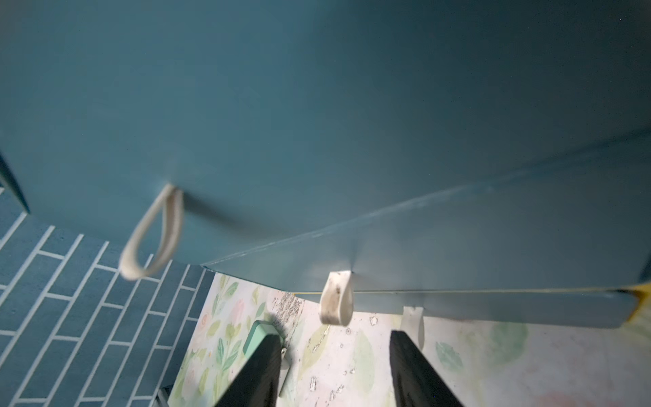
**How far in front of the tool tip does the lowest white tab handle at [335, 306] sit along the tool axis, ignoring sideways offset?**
Still 9 millimeters.

